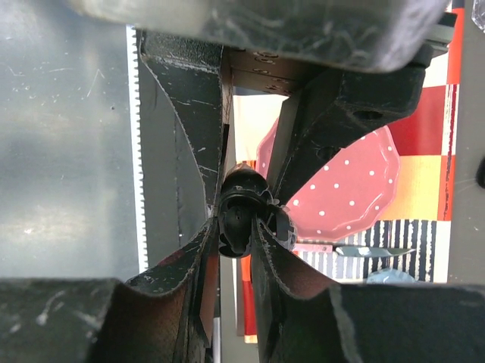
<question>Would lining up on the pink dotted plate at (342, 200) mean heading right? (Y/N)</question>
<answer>Y.</answer>
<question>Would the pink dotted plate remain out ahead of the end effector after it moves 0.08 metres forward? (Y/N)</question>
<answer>Y.</answer>
